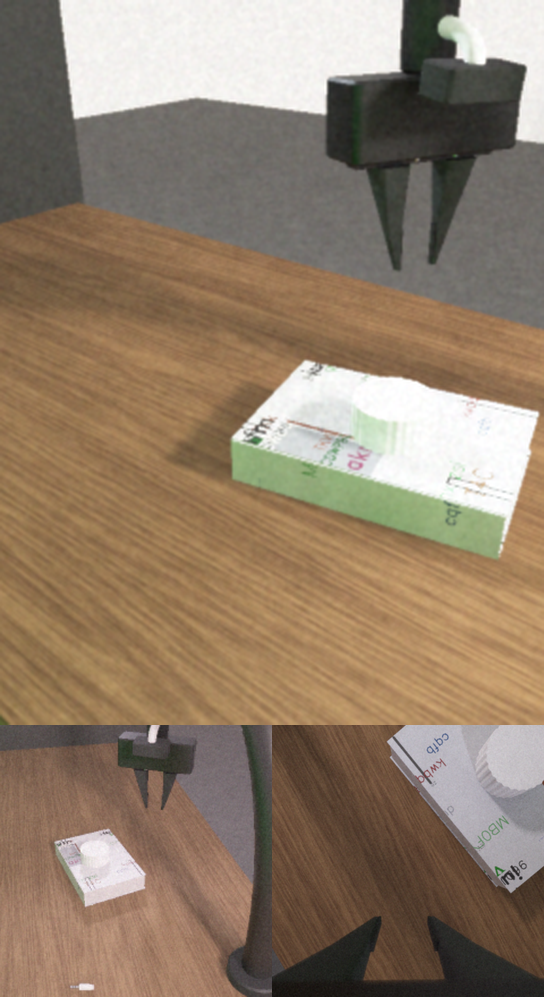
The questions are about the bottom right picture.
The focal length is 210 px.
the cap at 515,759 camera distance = 167 mm
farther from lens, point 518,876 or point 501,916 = Point 501,916
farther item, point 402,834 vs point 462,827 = Point 402,834
